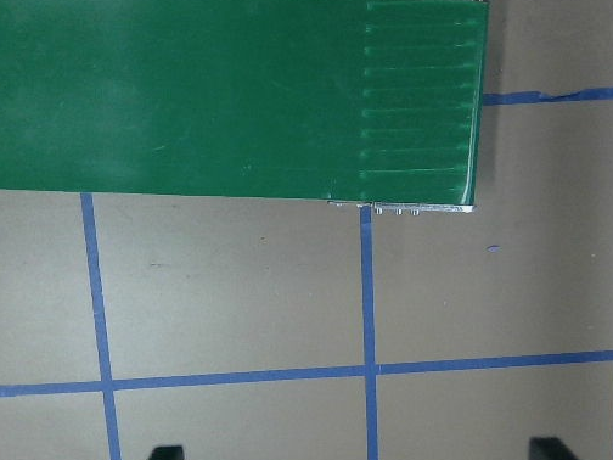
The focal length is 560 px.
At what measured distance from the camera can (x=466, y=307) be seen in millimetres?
514

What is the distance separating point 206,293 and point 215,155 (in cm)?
14.7

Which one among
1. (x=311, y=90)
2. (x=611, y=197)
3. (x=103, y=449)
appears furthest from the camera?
(x=103, y=449)

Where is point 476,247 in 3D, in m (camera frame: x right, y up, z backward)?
(0.153, -0.016, -0.505)

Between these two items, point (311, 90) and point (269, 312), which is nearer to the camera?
point (311, 90)

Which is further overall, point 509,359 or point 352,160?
point 509,359

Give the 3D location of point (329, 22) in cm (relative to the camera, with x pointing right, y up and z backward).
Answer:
(1.6, 15.0, -41.0)

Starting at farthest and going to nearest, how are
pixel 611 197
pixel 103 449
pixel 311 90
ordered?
1. pixel 103 449
2. pixel 611 197
3. pixel 311 90

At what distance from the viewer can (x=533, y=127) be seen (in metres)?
0.490

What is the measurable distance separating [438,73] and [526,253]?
19.4 centimetres

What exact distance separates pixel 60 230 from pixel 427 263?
0.329 m

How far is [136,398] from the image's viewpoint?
525mm

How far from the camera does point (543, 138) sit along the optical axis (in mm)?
491

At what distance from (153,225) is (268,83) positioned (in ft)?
0.564

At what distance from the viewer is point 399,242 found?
50.4 cm

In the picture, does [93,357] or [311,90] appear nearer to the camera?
[311,90]

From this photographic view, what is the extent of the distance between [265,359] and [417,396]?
148 mm

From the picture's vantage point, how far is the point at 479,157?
0.494 metres

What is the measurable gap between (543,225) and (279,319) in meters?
0.253

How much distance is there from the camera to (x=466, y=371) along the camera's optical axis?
523 millimetres

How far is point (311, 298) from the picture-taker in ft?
1.679

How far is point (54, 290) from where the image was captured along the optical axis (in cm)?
50.9

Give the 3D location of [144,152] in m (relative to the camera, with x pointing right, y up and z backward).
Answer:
(-0.121, 0.057, -0.421)
